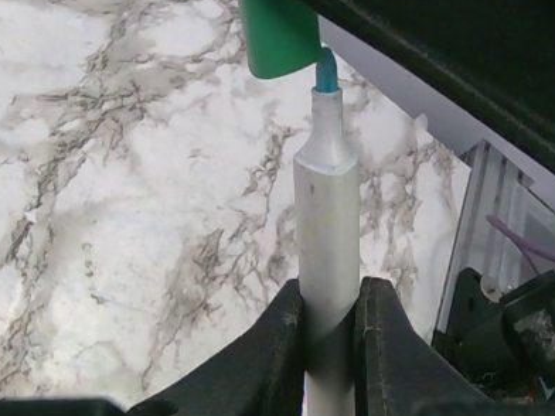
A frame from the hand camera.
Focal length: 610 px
Report the depth value at the spot at pixel [228, 70]. -> Roughly 56.8 cm.
Are the camera and the spot at pixel [323, 61] separated by more than 25 cm? Yes or no? -> No.
How far away does the spot at pixel [370, 341] sit from the point where this was shot? -> Roughly 9.9 cm.
Tell me the distance from the viewpoint to the spot at pixel [391, 163]. -> Roughly 62.4 cm.
Find out if the spot at pixel [36, 129] is farther than 60 cm from the camera
Yes or no? -> No.
